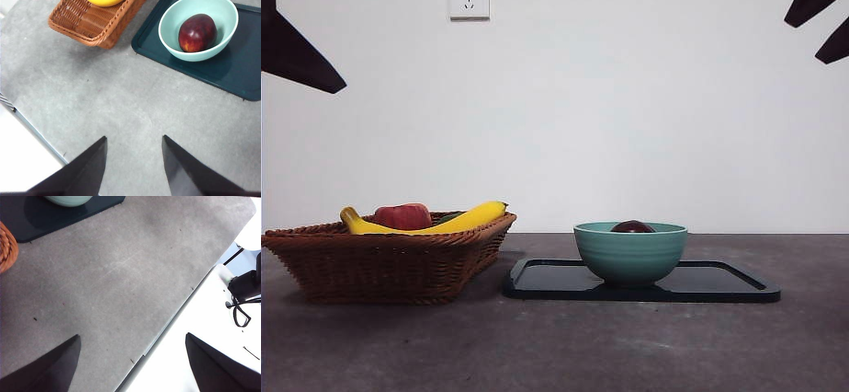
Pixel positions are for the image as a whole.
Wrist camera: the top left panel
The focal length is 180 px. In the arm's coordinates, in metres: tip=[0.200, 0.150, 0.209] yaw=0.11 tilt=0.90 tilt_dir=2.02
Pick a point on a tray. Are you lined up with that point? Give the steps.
Tray: pixel (240, 73)
Spot straight below the gripper: (181, 169)
Gap right in the image ≈ 0.110 m
Gap up in the image ≈ 0.140 m
Image right, in the arm's axes = (cos(yaw), sin(yaw)) = (cos(0.11), sin(0.11)) = (0.994, 0.110)
Image up, in the arm's axes = (-sin(yaw), cos(yaw)) = (-0.110, 0.994)
Move = gap right × image right + gap up × image up = 0.110 × (0.994, 0.110) + 0.140 × (-0.110, 0.994) = (0.094, 0.151) m
Target = tip + move = (0.200, 0.150) + (0.094, 0.151) = (0.294, 0.301) m
Distance to move = √(0.094² + 0.151²) = 0.178 m
Lined up (within 0.02 m)? 0.178 ≥ 0.02, so no
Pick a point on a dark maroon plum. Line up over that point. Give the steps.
Dark maroon plum: pixel (197, 32)
Spot straight below the gripper: (181, 169)
Gap right in the image ≈ 0.056 m
Gap up in the image ≈ 0.191 m
Image right, in the arm's axes = (cos(yaw), sin(yaw)) = (cos(0.11), sin(0.11)) = (0.994, 0.110)
Image up, in the arm's axes = (-sin(yaw), cos(yaw)) = (-0.110, 0.994)
Move = gap right × image right + gap up × image up = 0.056 × (0.994, 0.110) + 0.191 × (-0.110, 0.994) = (0.035, 0.196) m
Target = tip + move = (0.200, 0.150) + (0.035, 0.196) = (0.235, 0.346) m
Distance to move = √(0.035² + 0.196²) = 0.199 m
Lined up before the move (within 0.02 m)? 0.199 ≥ 0.02, so no
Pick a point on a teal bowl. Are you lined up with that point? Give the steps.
Teal bowl: pixel (195, 53)
Spot straight below the gripper: (181, 169)
Gap right in the image ≈ 0.049 m
Gap up in the image ≈ 0.153 m
Image right, in the arm's axes = (cos(yaw), sin(yaw)) = (cos(0.11), sin(0.11)) = (0.994, 0.110)
Image up, in the arm's axes = (-sin(yaw), cos(yaw)) = (-0.110, 0.994)
Move = gap right × image right + gap up × image up = 0.049 × (0.994, 0.110) + 0.153 × (-0.110, 0.994) = (0.032, 0.157) m
Target = tip + move = (0.200, 0.150) + (0.032, 0.157) = (0.232, 0.307) m
Distance to move = √(0.032² + 0.157²) = 0.160 m
Lined up (within 0.02 m)? 0.160 ≥ 0.02, so no
